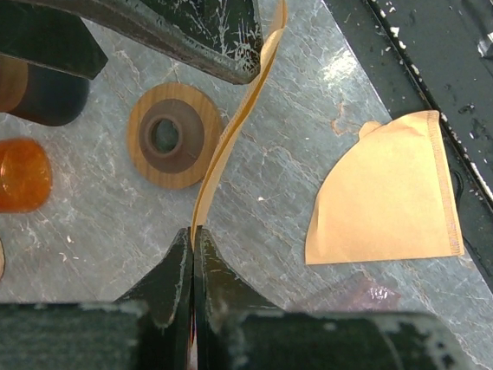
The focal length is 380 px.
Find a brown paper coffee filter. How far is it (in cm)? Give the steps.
Pixel: (385, 217)
Opposite edges: (374, 122), (384, 259)
Size in the image = √((384 - 374)² + (259 - 122)²) = 137 px
Physical size ≈ 11.1 cm
Distance = focal length · physical size / size in the image = 380 · 11.1 / 137 = 30.8 cm
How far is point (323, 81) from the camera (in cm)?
30.7
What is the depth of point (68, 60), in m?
0.166
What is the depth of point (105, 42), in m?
0.387
